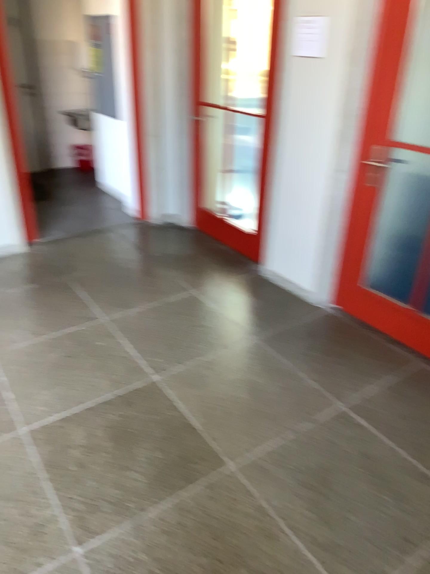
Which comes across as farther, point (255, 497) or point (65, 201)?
point (65, 201)

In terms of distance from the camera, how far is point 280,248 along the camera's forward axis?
3.46 m

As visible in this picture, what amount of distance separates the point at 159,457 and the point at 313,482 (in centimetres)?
65

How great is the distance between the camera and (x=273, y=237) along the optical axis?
3.50 meters

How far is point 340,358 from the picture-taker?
2674 mm

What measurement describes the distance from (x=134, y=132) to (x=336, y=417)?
3.07 meters

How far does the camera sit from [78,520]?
5.77ft

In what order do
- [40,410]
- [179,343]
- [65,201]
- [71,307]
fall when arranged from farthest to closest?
[65,201] > [71,307] > [179,343] > [40,410]

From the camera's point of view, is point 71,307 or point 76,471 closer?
point 76,471

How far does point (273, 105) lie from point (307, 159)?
1.49ft

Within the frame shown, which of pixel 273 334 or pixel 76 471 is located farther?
pixel 273 334

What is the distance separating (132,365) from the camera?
8.49ft

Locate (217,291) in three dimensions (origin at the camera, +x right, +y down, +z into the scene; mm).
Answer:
(22, 75, 3346)

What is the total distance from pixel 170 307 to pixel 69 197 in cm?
237

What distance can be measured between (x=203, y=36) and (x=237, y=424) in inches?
121

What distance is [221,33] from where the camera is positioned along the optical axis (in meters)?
3.71

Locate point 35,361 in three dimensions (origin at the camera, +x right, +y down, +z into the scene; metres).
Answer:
(-0.97, 0.44, 2.59)

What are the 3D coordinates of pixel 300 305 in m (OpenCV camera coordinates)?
(0.58, 0.16, 3.21)

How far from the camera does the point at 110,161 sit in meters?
4.52

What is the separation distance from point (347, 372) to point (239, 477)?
93 cm

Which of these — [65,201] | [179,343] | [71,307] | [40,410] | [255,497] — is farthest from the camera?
[65,201]

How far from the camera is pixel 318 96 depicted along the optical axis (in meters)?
2.75

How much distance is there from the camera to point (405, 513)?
1817mm
